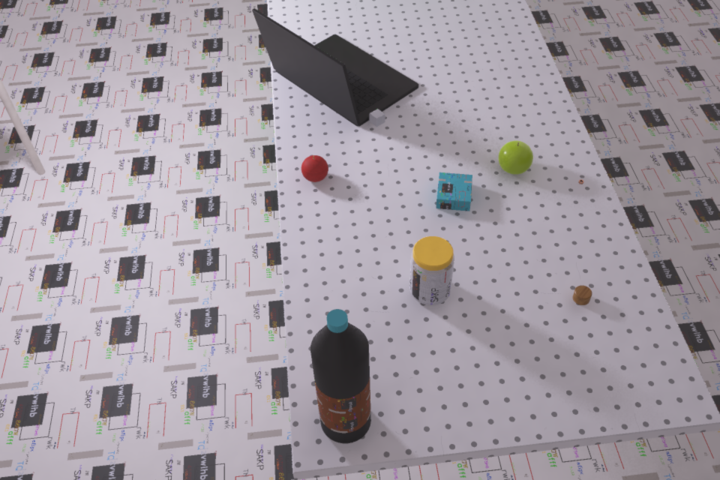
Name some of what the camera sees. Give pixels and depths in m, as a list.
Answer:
- cube [377, 118]: 1.760 m
- laptop [331, 73]: 1.677 m

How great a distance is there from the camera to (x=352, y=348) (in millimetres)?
1072

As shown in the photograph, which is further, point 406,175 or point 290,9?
point 290,9

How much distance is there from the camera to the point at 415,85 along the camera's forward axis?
1861 millimetres

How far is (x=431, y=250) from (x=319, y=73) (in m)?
0.586

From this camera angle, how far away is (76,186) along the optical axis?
107.20 inches

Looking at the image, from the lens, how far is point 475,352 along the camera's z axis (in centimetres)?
136.5

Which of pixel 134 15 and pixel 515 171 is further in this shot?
pixel 134 15

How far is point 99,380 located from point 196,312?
13.74 inches

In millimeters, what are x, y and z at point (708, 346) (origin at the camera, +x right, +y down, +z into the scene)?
(1043, 318, 2216)

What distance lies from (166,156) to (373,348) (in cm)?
171.1

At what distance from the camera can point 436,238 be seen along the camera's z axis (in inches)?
54.61

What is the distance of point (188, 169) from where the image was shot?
9.072 feet

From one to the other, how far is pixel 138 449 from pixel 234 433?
0.870 ft

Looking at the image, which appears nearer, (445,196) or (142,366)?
(445,196)

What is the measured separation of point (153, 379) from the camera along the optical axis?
2.189 meters

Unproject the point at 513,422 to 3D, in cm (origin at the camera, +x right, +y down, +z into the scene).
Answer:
(26.4, 31.4, 127.2)

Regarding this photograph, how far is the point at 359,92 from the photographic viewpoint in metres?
1.847
